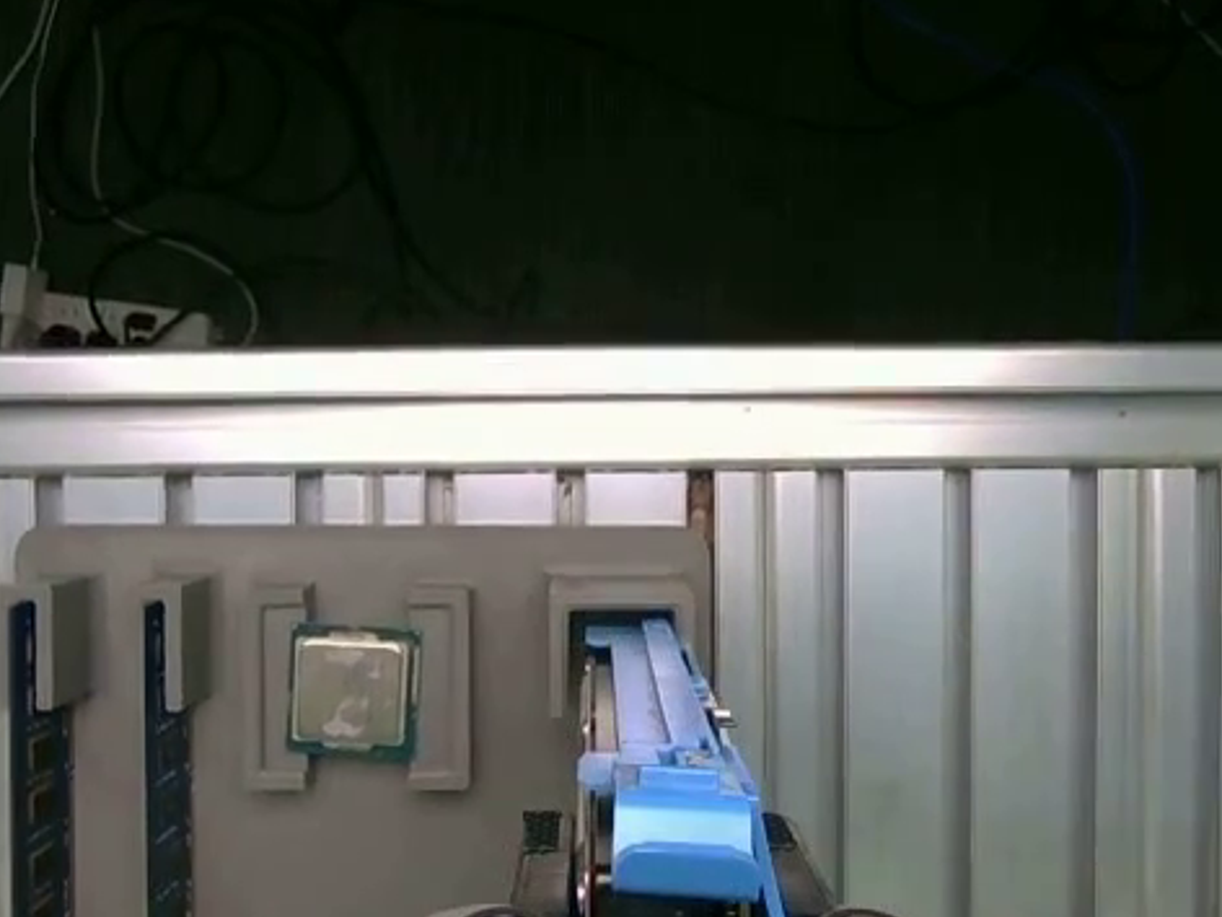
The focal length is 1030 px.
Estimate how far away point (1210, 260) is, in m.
1.154
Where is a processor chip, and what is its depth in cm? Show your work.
Position in the image: (350, 674)
Edges: (292, 687), (413, 696)
Span in pixels = √((413 − 292)² + (696 − 687)²) = 121 px
True span ≈ 3.5 cm
Depth = focal length × true span ÷ span in pixels = 1030 × 3.5 ÷ 121 = 29.8 cm
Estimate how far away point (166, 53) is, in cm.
113.5
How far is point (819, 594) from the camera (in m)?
0.316
